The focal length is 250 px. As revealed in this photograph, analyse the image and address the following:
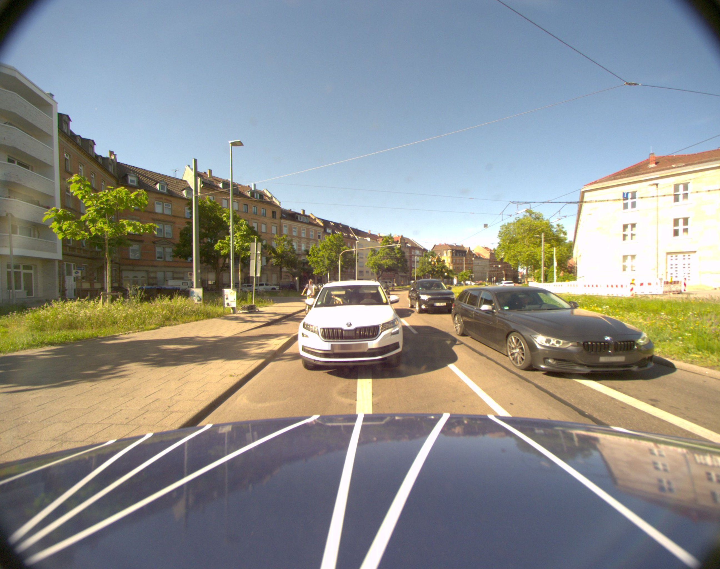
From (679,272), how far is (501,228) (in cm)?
3885

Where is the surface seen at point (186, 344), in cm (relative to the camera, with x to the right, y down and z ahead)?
(-473, 156, 684)

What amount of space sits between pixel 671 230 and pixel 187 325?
43082 mm

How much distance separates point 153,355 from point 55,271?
29.8m

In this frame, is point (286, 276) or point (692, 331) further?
point (286, 276)

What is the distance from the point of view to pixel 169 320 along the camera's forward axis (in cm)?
933

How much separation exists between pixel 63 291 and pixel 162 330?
26.5 metres

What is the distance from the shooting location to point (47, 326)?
7.68 m

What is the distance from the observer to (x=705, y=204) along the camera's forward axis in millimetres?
24988

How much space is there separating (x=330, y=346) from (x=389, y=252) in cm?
5398

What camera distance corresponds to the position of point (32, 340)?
23.0ft

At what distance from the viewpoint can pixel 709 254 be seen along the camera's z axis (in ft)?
81.8

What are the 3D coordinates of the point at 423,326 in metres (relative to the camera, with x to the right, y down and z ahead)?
(2.32, 1.47, 9.50)

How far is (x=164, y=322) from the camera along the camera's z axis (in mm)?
9213

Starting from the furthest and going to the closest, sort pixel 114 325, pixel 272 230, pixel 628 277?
pixel 272 230 > pixel 628 277 > pixel 114 325

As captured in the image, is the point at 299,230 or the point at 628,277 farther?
the point at 299,230

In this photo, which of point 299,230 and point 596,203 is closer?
point 596,203

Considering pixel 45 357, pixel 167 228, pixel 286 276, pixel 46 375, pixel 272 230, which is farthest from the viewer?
pixel 286 276

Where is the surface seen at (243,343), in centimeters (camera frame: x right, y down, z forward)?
(-332, 158, 710)

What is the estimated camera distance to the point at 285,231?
190 ft

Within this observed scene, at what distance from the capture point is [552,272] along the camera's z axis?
40287 millimetres

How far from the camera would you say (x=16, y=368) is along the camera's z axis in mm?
4727

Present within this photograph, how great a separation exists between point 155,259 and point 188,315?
37871 mm
